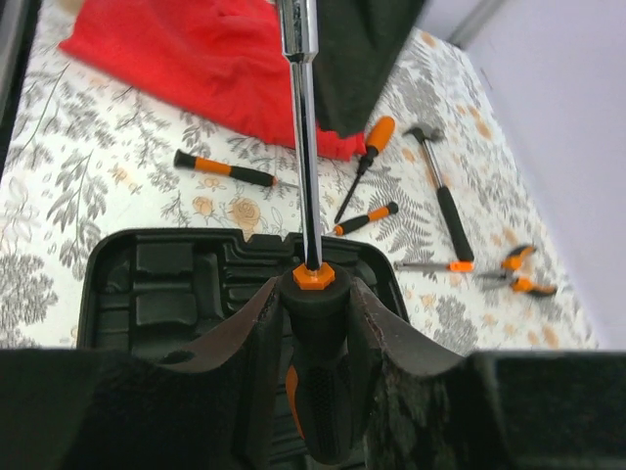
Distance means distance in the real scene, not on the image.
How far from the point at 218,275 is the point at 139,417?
265 mm

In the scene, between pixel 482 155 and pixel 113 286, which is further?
pixel 482 155

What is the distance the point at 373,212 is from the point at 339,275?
296 mm

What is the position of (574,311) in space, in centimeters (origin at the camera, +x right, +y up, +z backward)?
(37.6, -10.6, -55.2)

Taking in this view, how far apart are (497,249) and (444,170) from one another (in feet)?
0.432

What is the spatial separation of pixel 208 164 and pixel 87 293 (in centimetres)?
15.4

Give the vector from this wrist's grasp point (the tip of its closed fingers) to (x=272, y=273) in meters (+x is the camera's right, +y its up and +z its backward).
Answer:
(-0.034, -0.009, -0.156)

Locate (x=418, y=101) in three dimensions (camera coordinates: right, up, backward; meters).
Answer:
(0.160, 0.217, -0.601)

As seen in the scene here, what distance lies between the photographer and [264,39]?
1.411ft

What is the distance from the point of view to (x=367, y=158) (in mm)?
448

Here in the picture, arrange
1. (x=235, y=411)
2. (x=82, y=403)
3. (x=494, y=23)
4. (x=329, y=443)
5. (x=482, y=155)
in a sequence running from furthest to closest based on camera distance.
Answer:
1. (x=494, y=23)
2. (x=482, y=155)
3. (x=329, y=443)
4. (x=235, y=411)
5. (x=82, y=403)

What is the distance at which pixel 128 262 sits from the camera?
0.267 meters

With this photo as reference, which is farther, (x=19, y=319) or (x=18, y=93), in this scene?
(x=18, y=93)

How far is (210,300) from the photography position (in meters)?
0.284

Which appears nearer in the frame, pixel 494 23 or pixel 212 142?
pixel 212 142

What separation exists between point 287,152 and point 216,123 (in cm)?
7.7

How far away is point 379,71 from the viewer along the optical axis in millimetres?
149

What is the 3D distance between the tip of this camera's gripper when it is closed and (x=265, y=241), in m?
0.162

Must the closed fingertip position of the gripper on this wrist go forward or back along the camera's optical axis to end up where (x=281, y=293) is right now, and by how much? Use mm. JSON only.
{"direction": "back", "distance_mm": 24}

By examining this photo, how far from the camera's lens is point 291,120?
1.302 feet

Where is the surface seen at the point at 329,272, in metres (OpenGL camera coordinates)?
(0.004, -0.011, -0.128)

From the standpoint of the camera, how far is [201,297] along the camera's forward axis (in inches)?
11.09

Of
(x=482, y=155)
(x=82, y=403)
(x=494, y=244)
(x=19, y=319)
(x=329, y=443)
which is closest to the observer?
(x=82, y=403)

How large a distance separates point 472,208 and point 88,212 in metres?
0.469

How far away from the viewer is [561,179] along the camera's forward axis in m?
0.622

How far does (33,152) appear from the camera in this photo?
28.1 cm

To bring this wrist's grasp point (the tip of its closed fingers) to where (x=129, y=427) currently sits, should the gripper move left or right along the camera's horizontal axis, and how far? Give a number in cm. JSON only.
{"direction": "left", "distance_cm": 1.6}
